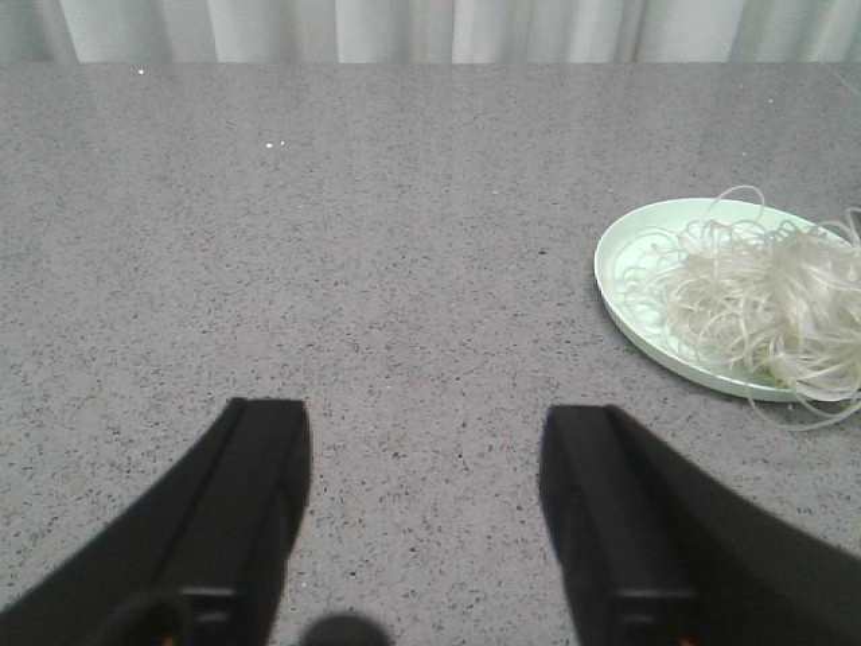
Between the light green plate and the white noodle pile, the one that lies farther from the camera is the light green plate.
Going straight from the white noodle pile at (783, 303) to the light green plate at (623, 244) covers 135mm.
